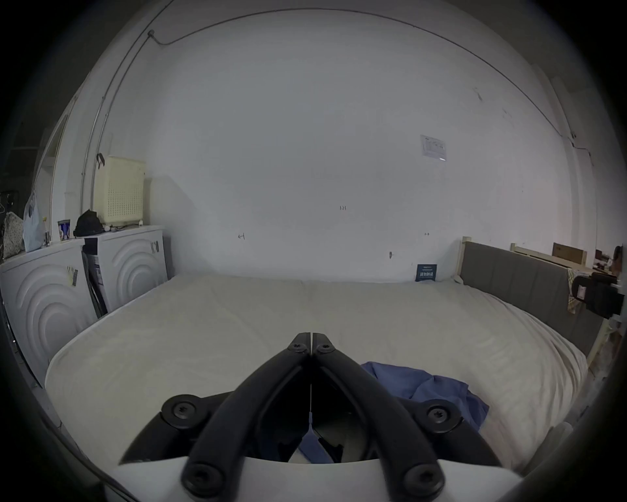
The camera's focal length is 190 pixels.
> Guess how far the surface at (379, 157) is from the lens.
I'd estimate 104.7 centimeters.
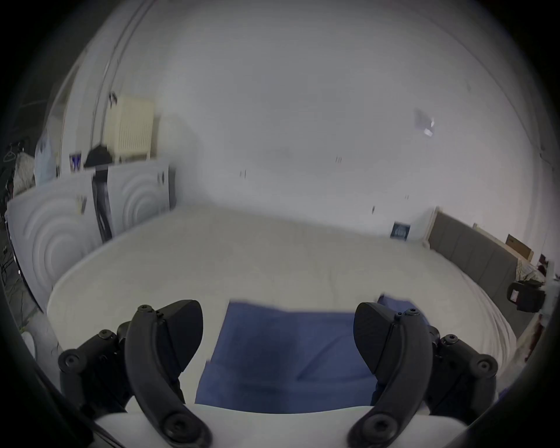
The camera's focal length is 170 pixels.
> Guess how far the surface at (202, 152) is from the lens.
I'd estimate 110.5 centimeters.
